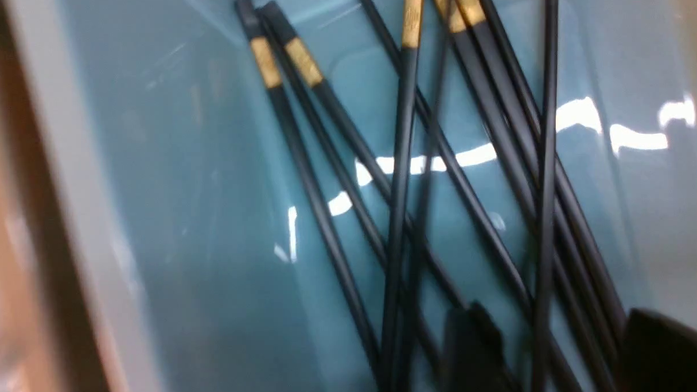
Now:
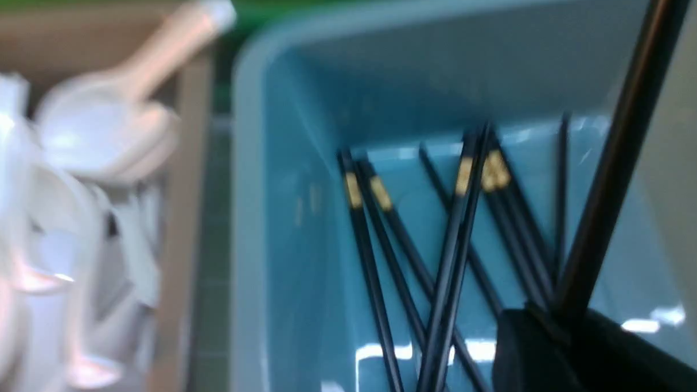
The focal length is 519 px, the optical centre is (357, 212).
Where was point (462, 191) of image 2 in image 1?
[413, 38]
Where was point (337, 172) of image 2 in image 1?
[240, 36]
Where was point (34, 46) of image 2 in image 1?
out of view
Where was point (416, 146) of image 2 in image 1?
out of view
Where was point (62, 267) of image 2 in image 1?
out of view
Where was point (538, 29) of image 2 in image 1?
out of view
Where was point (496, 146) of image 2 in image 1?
out of view
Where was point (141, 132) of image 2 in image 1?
out of view
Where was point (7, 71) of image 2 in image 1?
out of view
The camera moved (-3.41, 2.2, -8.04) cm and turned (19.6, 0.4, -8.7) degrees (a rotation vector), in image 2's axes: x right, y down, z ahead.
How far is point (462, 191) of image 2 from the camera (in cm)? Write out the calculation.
In image 1: (413, 38)
Lens distortion: small
Without the rotation = (413, 38) rotated by (-19.6, -0.4, 8.7) degrees = (418, 231)
Parallax in x = 418 - 462 = -44 px
Pixels from centre = 418 - 357 = 61 px
Depth = (focal length * move right - pixels from centre * move ahead) / parallax = (519 * (-3.41) - 61 * (-8.04)) / (-44) = (-1769.79 - (-490.44)) / (-44) = -1279.35 / (-44) = 29.1 cm
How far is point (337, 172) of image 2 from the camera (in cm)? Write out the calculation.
In image 1: (240, 36)
Lens distortion: small
Without the rotation = (240, 36) rotated by (-19.6, -0.4, 8.7) degrees = (256, 204)
Parallax in x = 256 - 337 = -81 px
Pixels from centre = 256 - 357 = -101 px
Depth = (focal length * move right - pixels from centre * move ahead) / parallax = (519 * (-3.41) - (-101) * (-8.04)) / (-81) = (-1769.79 - 812.04) / (-81) = -2581.83 / (-81) = 31.9 cm
